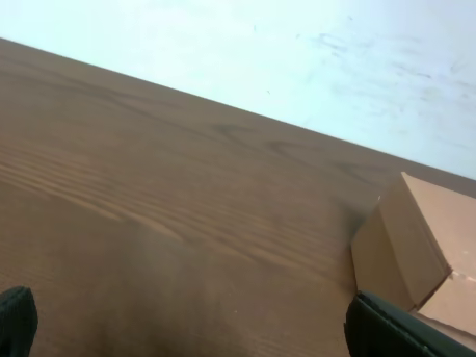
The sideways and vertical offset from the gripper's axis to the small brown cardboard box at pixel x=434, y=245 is 17 cm right and 7 cm down.
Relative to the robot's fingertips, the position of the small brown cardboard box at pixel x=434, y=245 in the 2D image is higher.
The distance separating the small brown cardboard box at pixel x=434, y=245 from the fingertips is 22 cm.
